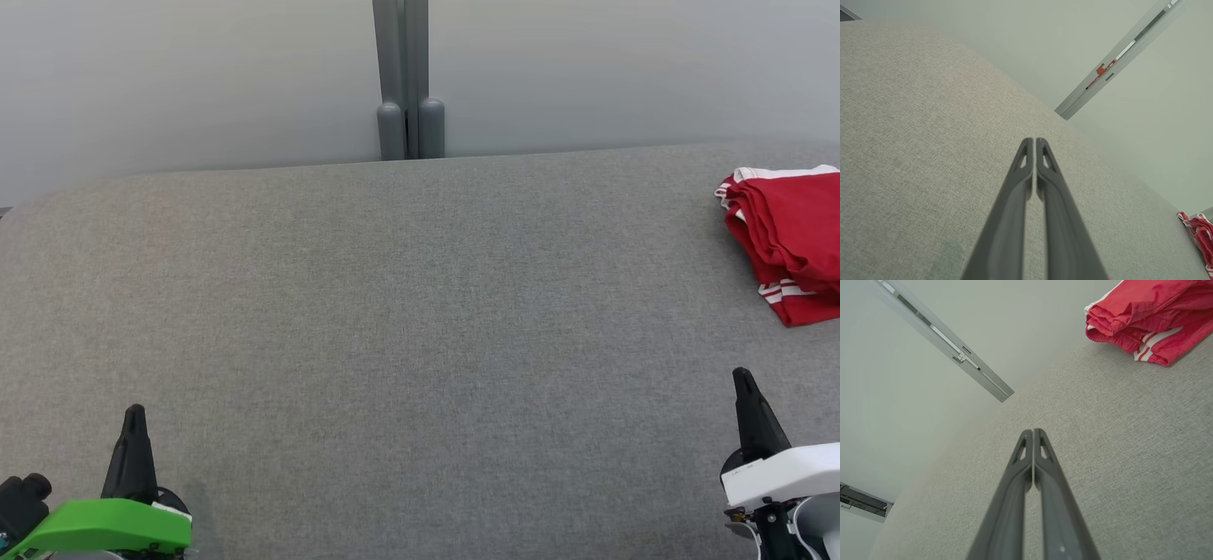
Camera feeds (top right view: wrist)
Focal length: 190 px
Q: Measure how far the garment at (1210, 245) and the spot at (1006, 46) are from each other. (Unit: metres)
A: 0.832 metres
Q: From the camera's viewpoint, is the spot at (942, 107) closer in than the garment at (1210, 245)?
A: yes
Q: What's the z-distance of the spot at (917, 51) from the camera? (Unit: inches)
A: 11.6 inches
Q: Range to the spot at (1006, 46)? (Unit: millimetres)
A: 685 millimetres
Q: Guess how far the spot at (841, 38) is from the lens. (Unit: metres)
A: 0.229 metres
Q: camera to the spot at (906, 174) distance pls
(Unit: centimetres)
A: 17.2 centimetres
